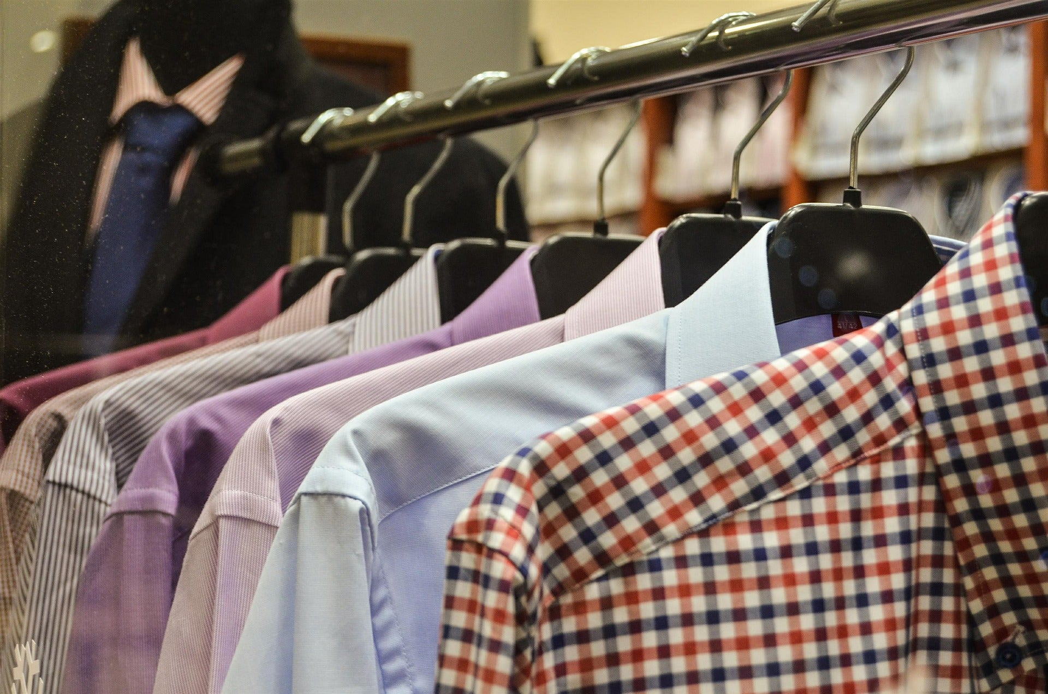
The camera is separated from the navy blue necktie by 1.6 meters.
